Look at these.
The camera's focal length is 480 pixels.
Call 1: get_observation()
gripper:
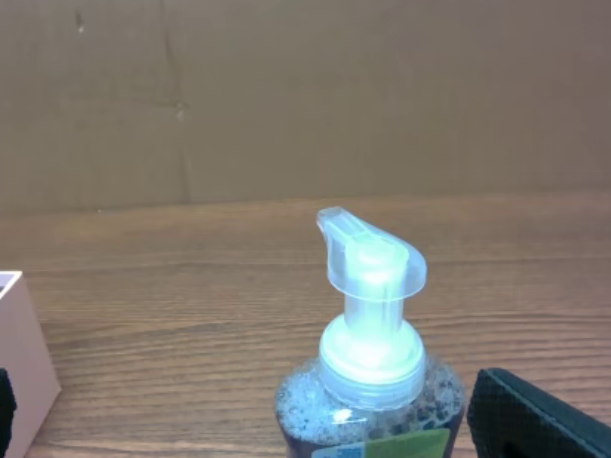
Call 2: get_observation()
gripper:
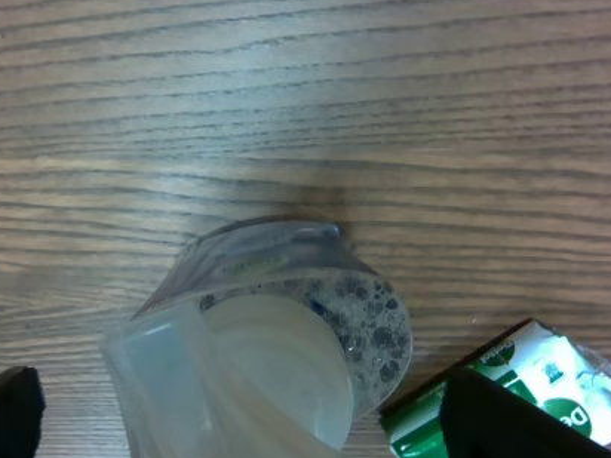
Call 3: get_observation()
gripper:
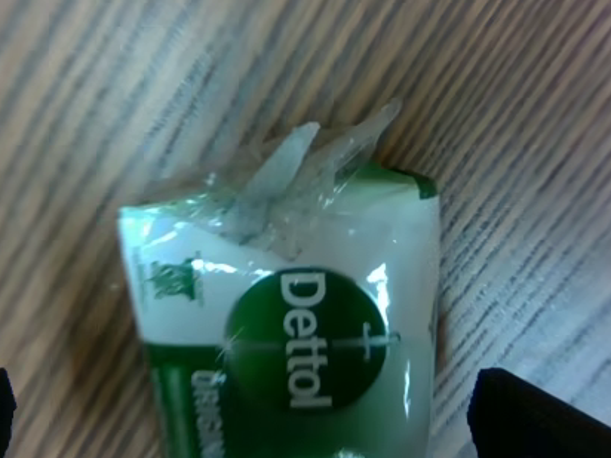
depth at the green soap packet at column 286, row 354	3.3 inches
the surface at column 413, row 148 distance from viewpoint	4.2 inches
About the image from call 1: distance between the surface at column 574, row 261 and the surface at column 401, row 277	15.2 inches
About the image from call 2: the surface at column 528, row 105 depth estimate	8.8 inches
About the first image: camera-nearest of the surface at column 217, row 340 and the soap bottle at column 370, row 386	The soap bottle at column 370, row 386
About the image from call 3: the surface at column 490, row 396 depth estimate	3.7 inches
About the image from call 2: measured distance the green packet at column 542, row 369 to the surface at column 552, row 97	4.6 inches
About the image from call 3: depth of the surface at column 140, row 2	3.8 inches
